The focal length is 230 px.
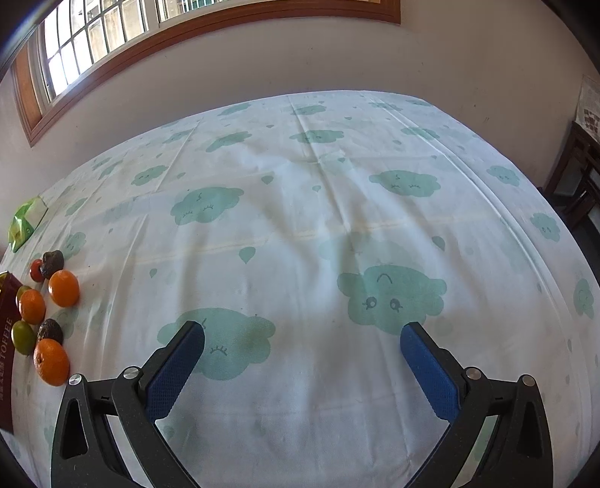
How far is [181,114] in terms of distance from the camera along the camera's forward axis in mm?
590

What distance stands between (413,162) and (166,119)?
0.74 m

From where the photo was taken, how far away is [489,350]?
0.301 feet

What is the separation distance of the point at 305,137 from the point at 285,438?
0.947 feet

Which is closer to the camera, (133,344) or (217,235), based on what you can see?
(133,344)

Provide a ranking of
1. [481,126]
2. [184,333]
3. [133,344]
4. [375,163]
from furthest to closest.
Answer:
[481,126]
[375,163]
[133,344]
[184,333]

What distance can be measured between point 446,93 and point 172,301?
3.181 feet

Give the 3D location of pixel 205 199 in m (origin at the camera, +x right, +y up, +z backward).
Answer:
(-0.087, 0.041, -0.199)

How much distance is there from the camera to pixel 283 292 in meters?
0.13

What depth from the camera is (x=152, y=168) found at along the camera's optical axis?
271 millimetres

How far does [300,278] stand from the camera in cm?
13.7

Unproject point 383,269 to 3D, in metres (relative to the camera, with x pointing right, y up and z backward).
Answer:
(0.051, -0.015, -0.136)

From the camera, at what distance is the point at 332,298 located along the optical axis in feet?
0.42

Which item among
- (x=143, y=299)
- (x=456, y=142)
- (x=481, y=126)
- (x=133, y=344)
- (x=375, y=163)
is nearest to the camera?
(x=133, y=344)

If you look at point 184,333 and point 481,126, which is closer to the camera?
point 184,333

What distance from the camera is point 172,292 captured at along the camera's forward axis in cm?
13.7

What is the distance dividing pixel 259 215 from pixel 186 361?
0.391ft

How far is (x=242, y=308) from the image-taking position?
128 mm

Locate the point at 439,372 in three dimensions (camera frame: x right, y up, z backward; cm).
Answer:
(5.1, -4.6, -6.5)

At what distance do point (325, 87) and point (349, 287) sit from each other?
0.69m

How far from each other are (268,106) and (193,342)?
1.396 feet

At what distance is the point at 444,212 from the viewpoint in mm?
165

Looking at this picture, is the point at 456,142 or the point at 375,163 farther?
the point at 456,142
